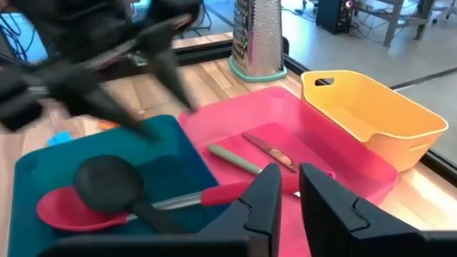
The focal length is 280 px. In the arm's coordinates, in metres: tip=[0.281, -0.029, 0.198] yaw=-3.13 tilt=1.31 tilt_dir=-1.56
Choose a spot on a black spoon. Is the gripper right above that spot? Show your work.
Black spoon: at (107, 181)
Spot straight below the gripper: below the image
Offset right in the image: about -0.203 m
Offset up in the image: about 0.150 m
Image right, in the arm's axes = (cos(yaw), sin(yaw)) = (cos(-3.13), sin(-3.13)) = (-1.000, -0.012)
Image up, in the arm's axes = (-sin(yaw), cos(yaw)) = (0.012, -1.000)
Move = offset right * image right + offset up * image up = -0.203 * (-1.000, -0.012) + 0.150 * (0.012, -1.000) = (0.205, -0.148) m
New position = tip + move = (0.281, -0.029) + (0.205, -0.148) = (0.486, -0.177) m
Distance to move = sqrt(0.205^2 + (-0.148)^2) = 0.253 m
Lined up (within 0.02 m)? 0.253 >= 0.02, so no
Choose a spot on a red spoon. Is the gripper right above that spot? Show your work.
Red spoon: at (58, 211)
Spot straight below the gripper: below the image
Offset right in the image: about -0.249 m
Offset up in the image: about 0.119 m
Image right, in the arm's axes = (cos(yaw), sin(yaw)) = (cos(-3.13), sin(-3.13)) = (-1.000, -0.012)
Image up, in the arm's axes = (-sin(yaw), cos(yaw)) = (0.012, -1.000)
Move = offset right * image right + offset up * image up = -0.249 * (-1.000, -0.012) + 0.119 * (0.012, -1.000) = (0.250, -0.116) m
New position = tip + move = (0.281, -0.029) + (0.250, -0.116) = (0.531, -0.145) m
Distance to move = sqrt(0.250^2 + (-0.116)^2) = 0.276 m
Lined up (within 0.02 m)? 0.276 >= 0.02, so no
